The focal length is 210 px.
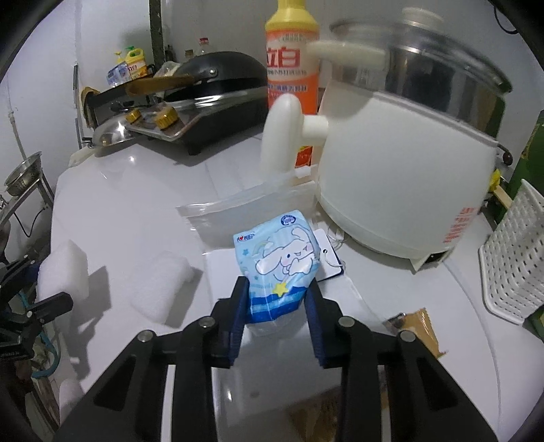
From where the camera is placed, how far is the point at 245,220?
165 mm

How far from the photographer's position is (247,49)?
1.645ft

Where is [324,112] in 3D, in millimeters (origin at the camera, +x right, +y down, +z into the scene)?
(38, -90, 142)

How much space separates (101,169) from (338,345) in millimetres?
557

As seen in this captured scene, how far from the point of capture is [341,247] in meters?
0.19

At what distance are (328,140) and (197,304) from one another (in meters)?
0.16

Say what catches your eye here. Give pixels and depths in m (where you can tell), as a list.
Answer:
- blue cartoon-printed packet (282, 265): 0.118 m
- white card (235, 270)
- white cooker (401, 163): 0.103 m
- clear zip bag (245, 211)

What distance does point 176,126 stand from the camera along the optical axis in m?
0.27

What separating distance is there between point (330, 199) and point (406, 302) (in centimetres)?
11.1

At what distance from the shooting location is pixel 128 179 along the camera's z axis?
0.30m

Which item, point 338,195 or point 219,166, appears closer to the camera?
point 338,195

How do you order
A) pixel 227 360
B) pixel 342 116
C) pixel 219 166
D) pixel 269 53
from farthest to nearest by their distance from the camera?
1. pixel 219 166
2. pixel 269 53
3. pixel 342 116
4. pixel 227 360

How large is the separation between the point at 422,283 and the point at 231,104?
0.36 meters

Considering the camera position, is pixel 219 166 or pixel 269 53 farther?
pixel 219 166

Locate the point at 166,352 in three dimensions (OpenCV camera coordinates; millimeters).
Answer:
(-43, 49, 63)

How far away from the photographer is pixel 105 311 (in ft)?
0.45

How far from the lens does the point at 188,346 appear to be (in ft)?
0.20

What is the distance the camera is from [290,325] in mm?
138
